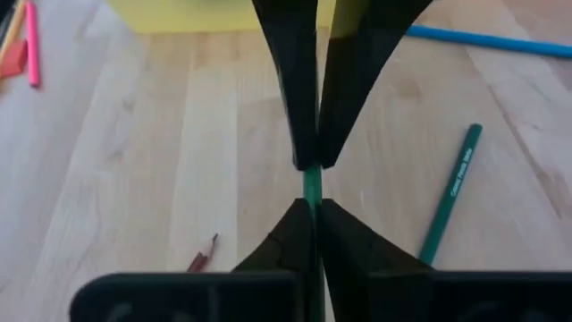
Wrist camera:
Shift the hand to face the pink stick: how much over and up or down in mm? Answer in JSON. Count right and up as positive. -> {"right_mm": -260, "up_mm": 32}
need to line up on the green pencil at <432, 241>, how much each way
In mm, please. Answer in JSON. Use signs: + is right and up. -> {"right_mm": 72, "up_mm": -43}
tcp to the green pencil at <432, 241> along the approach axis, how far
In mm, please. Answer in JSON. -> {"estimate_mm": 43}
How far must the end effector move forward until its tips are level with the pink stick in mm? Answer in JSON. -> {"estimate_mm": 193}
